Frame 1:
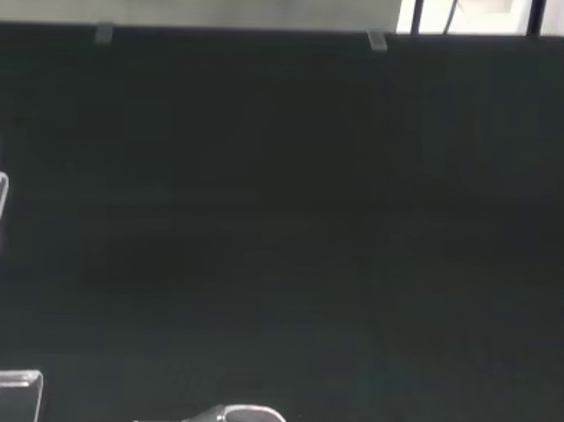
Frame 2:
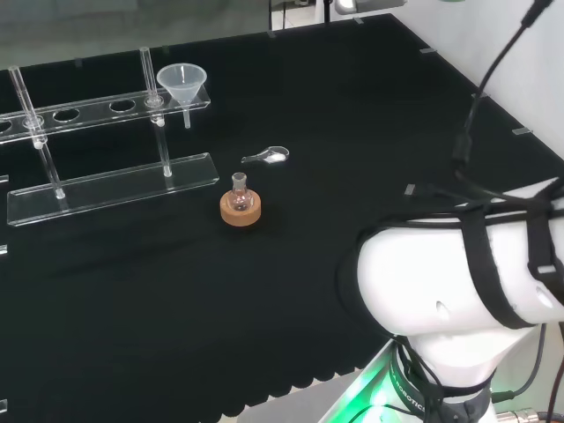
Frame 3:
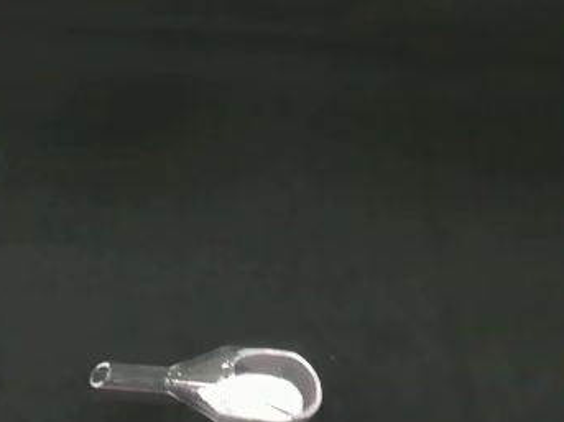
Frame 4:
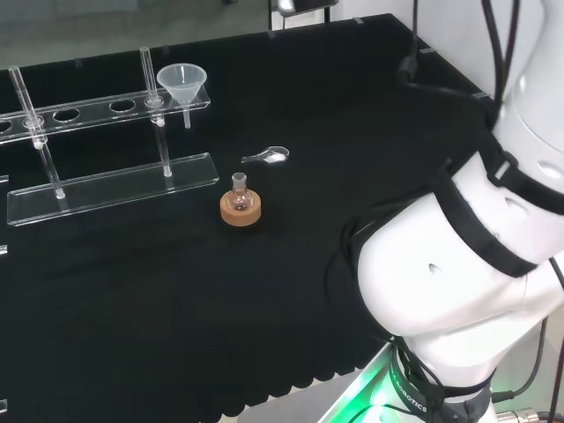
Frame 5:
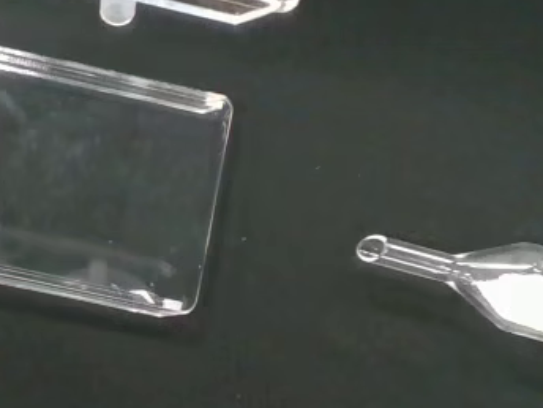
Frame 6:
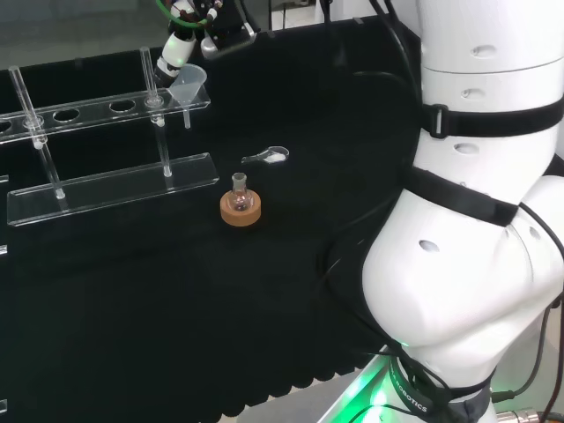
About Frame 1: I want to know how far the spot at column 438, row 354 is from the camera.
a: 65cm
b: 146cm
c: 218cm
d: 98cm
a
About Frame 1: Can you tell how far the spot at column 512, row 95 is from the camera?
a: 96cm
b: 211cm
a
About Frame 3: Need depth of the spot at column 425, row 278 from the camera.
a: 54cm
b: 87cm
a
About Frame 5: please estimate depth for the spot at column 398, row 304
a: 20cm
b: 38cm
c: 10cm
b
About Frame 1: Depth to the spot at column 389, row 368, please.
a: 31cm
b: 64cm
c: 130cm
b
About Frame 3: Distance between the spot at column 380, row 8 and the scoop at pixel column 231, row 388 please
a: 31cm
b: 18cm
a
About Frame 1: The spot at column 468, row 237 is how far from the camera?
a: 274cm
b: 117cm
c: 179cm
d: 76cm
d
